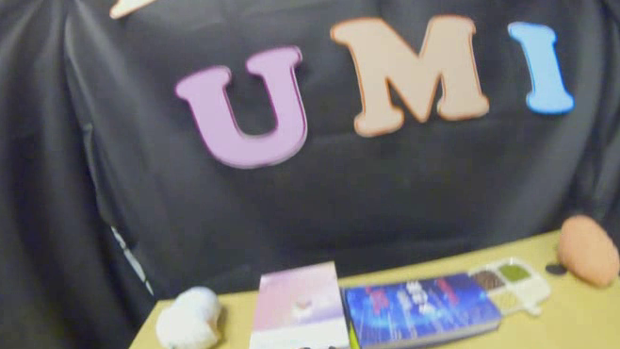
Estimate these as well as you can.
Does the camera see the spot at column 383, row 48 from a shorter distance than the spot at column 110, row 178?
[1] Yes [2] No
[1]

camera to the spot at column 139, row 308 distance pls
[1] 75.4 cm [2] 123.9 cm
[1]

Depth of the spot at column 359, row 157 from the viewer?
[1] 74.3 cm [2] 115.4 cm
[1]

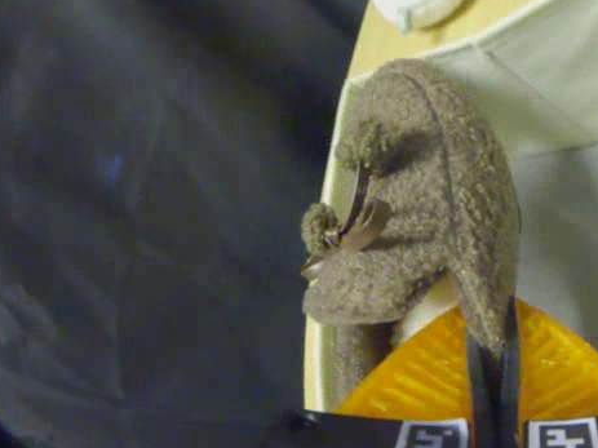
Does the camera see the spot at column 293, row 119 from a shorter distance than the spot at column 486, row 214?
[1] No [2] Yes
[1]

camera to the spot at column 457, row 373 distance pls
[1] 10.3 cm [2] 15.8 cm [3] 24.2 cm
[1]

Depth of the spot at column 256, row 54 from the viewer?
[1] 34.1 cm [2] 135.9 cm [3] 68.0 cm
[3]

